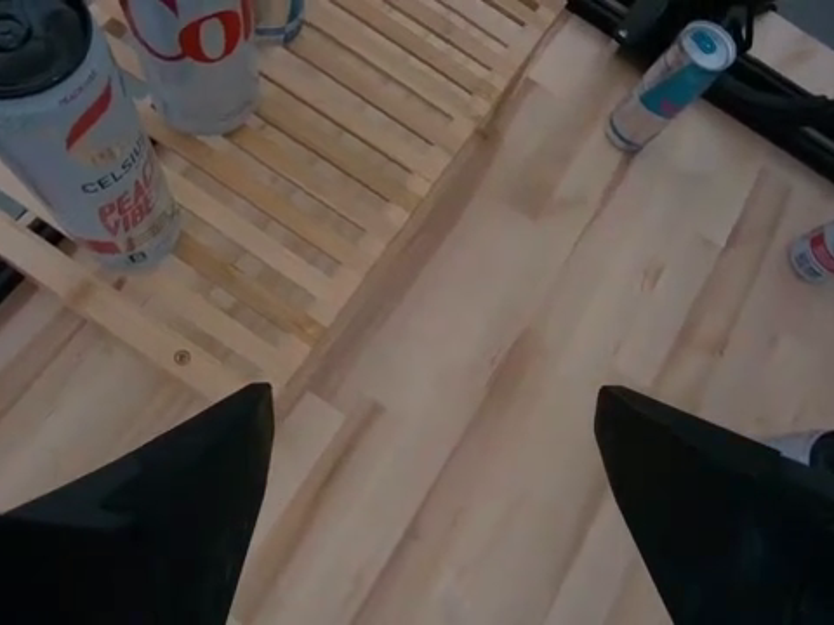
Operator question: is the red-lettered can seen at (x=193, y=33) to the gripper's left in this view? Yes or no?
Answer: yes
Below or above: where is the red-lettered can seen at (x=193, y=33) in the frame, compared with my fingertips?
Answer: above
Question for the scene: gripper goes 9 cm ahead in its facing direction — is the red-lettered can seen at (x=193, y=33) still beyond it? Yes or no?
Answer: yes
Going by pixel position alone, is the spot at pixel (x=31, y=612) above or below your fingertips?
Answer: below
